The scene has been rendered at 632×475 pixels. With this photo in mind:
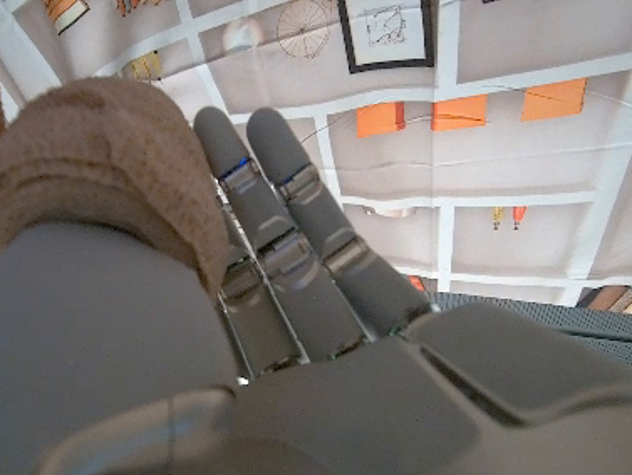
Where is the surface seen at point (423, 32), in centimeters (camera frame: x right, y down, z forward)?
(11.8, -22.2, 51.0)

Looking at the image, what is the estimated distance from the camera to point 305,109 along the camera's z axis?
0.586m

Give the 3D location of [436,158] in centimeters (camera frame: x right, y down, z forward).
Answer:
(16.4, -10.1, 60.8)

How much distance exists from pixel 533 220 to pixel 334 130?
1.035 feet

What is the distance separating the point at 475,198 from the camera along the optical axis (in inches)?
25.08

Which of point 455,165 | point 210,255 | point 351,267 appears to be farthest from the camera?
point 455,165

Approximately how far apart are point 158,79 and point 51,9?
219mm

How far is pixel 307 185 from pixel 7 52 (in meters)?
0.823

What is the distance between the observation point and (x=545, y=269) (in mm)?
691

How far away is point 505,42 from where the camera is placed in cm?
50.6

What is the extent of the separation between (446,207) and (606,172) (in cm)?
17.8

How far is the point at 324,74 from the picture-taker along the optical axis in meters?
0.555

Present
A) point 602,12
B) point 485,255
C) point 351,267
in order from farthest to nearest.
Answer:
1. point 485,255
2. point 602,12
3. point 351,267

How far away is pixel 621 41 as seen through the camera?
0.491m

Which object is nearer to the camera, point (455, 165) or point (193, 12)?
point (193, 12)

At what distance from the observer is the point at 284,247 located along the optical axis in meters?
0.115

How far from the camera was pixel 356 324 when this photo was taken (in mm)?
111

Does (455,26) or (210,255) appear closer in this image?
(210,255)

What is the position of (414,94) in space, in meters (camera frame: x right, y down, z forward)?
(0.122, -0.171, 0.558)

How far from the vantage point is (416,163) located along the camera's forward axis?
0.619m

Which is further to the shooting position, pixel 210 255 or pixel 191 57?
pixel 191 57

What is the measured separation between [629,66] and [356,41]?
0.286 m

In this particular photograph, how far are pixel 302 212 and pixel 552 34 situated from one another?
0.486 metres
